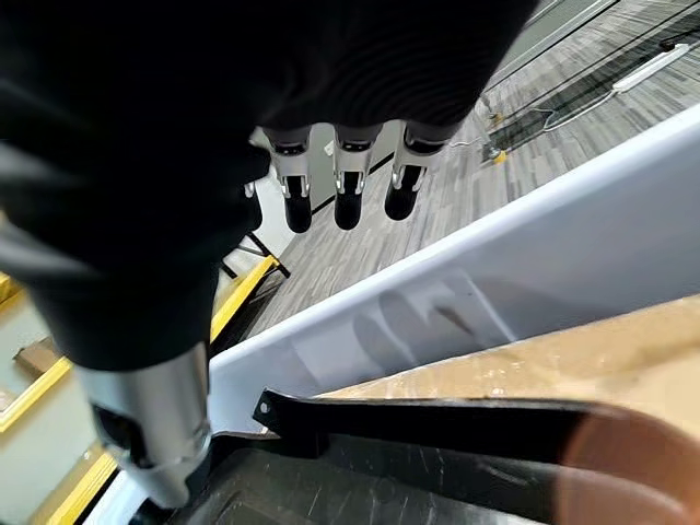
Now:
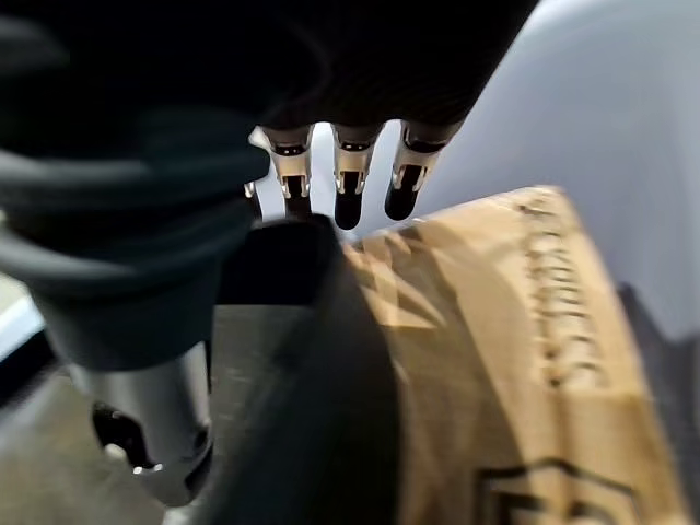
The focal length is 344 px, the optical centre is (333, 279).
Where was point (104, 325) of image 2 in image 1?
on the gripper
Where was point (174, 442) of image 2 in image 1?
on the gripper
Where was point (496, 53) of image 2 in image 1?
on the gripper
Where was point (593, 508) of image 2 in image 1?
out of view
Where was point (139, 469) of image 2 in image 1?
on the gripper
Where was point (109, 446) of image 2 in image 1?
on the gripper
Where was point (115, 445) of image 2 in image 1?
on the gripper
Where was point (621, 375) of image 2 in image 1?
out of view
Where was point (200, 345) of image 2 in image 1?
on the gripper
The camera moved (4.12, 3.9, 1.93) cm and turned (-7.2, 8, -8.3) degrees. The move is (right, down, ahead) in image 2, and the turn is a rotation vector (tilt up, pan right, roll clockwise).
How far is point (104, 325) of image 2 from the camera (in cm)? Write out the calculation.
In image 1: it moves with the camera, so can't triangulate
Depth by eye ≈ 5.8 cm
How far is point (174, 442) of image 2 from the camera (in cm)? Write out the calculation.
In image 1: it moves with the camera, so can't triangulate
Depth by eye ≈ 7.8 cm
